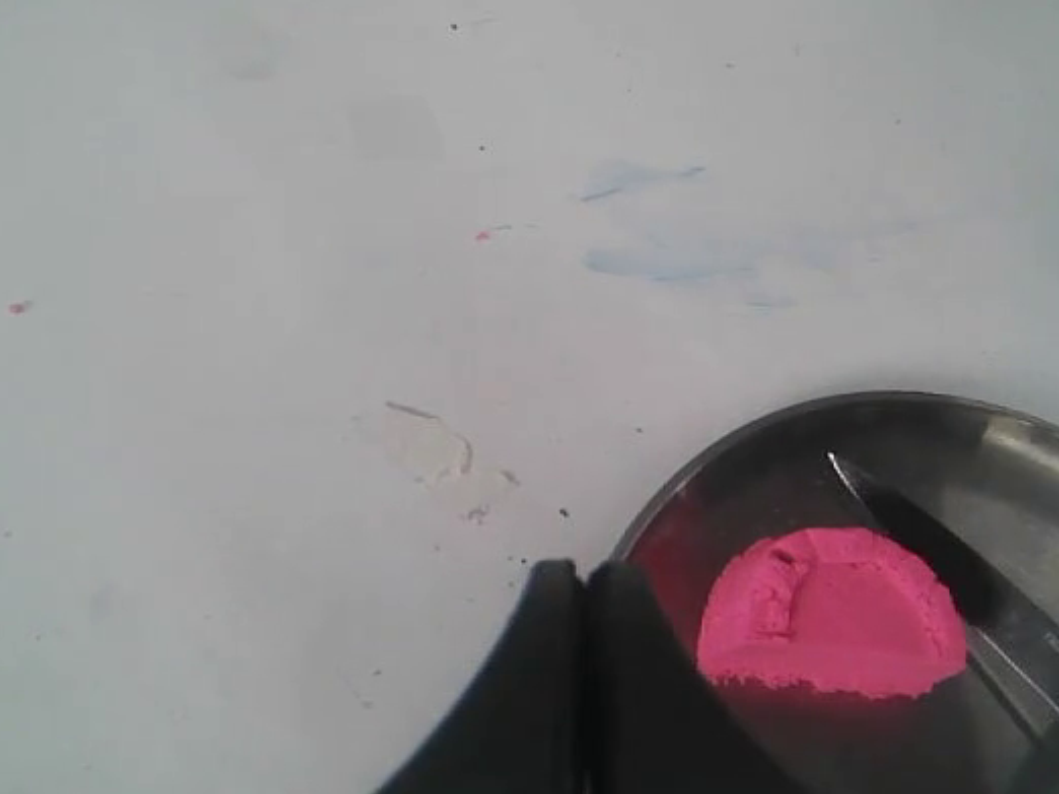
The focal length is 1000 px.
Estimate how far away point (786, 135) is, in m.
0.417
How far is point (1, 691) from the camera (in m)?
0.249
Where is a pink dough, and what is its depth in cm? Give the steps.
Location: (816, 608)
Opposite edges: (709, 597), (963, 622)
Size in the image = sqrt((963 - 709)^2 + (622 - 597)^2) = 255 px
Real size ≈ 7.1 cm
Depth = focal length * real size / size in the image = 1000 * 7.1 / 255 = 27.8 cm
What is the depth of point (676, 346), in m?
0.348
